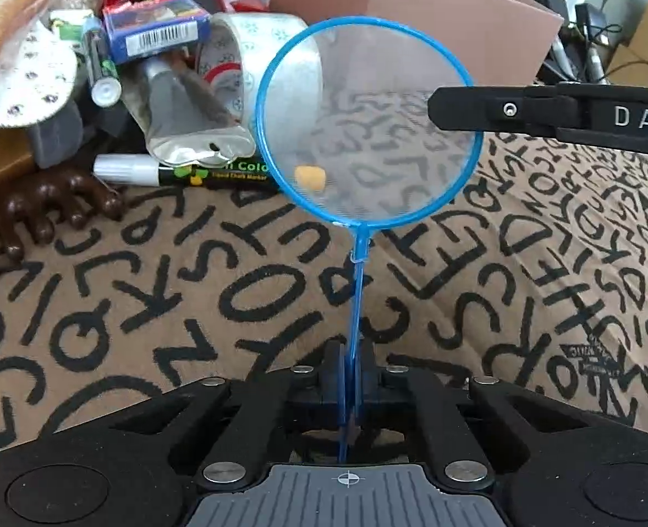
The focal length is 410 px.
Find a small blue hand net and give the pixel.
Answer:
(367, 123)

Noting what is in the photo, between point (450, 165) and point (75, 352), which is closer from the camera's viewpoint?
point (450, 165)

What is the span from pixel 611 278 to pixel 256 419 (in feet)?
0.859

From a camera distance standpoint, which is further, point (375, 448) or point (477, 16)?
point (477, 16)

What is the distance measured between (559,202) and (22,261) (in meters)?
0.355

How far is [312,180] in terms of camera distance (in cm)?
12.0

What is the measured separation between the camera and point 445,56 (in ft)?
0.388

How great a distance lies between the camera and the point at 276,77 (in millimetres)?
117

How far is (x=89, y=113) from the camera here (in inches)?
7.28

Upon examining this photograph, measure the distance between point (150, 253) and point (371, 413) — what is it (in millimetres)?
136

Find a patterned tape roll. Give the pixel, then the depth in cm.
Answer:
[241, 45], 17.9 cm

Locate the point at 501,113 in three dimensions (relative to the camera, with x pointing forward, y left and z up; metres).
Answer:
(0.106, -0.052, 0.044)

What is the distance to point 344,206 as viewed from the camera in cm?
12.0

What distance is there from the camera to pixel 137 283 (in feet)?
0.564

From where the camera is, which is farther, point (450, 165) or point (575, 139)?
point (450, 165)

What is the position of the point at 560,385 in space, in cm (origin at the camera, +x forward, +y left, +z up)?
(17.2, -11.5, -6.1)

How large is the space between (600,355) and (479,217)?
113 mm

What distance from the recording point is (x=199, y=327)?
16.5 cm

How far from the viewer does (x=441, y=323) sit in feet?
0.607

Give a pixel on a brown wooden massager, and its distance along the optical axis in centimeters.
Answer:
[37, 216], 17.4 centimeters

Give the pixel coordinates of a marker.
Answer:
(175, 172)
